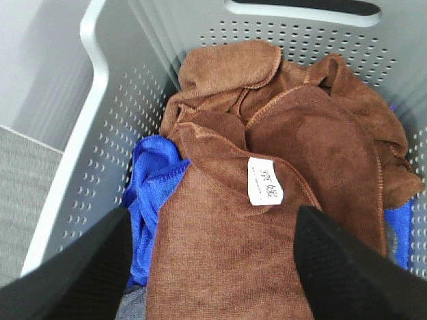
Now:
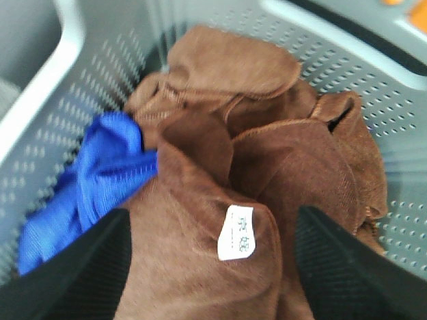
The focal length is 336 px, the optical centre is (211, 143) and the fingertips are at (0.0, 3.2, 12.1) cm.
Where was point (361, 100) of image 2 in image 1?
[342, 58]
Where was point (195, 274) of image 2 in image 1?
[248, 240]
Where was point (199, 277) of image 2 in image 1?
[253, 242]
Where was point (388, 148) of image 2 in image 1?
[391, 92]
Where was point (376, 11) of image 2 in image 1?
out of view
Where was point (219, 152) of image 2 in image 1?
[233, 130]
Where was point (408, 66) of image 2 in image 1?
[352, 11]
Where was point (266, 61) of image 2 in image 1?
[250, 54]
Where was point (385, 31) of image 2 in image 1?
out of view
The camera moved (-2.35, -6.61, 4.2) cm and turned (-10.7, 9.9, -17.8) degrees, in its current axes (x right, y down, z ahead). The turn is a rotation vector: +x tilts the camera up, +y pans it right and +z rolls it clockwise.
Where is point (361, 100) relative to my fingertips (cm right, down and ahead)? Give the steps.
Same point in image 1: (342, 58)
Lens distortion: small
With the camera's turn undone = (342, 58) rotated by (10.7, -9.9, 17.8) degrees = (313, 32)
Shift in y = 32 - 100 = -68 px
Pixels from centre = 32 - 143 = -111 px
Depth = (focal length * move down - pixels from centre * move ahead) / shift = (336 * (-6.61) - (-111) * 4.2) / (-68) = (-2220.96 - (-466.2)) / (-68) = -1754.76 / (-68) = 25.8 cm
Right of the camera ~ 11.3 cm
Down from the camera ~ -3.2 cm
Offset = (right, down, depth) - fingertips = (11.3, -3.2, 25.8) - (0.0, 3.2, 12.1) = (11.3, -6.4, 13.7) cm
Between the fingers? no
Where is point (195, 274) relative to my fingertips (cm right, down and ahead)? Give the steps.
Same point in image 1: (248, 240)
Lens distortion: small
With the camera's turn undone = (248, 240) rotated by (10.7, -9.9, 17.8) degrees = (169, 173)
Shift in y = 173 - 274 = -101 px
Pixels from centre = 173 - 143 = 30 px
Depth = (focal length * move down - pixels from centre * move ahead) / shift = (336 * (-6.61) - 30 * 4.2) / (-101) = (-2220.96 - 126) / (-101) = -2346.96 / (-101) = 23.2 cm
Right of the camera = (x - centre x) * depth / focal length = (195 - 211) * 23.2 / 336 = -1.1 cm
Down from the camera = (y - centre y) * depth / focal length = (274 - 143) * 23.2 / 336 = 9.0 cm
Offset = (right, down, depth) - fingertips = (-1.1, 9.0, 23.2) - (0.0, 3.2, 12.1) = (-1.1, 5.8, 11.1) cm
Between the fingers? no
